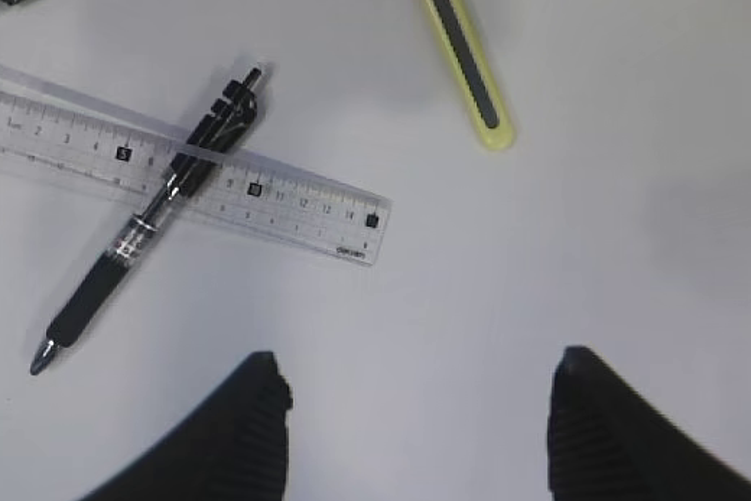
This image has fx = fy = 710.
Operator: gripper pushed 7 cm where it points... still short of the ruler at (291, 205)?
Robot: Yes
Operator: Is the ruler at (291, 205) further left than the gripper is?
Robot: Yes
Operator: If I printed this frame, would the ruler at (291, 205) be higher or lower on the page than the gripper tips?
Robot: Higher
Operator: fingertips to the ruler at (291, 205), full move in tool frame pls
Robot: Left 4.8 cm; down 4.1 cm; forward 17.0 cm
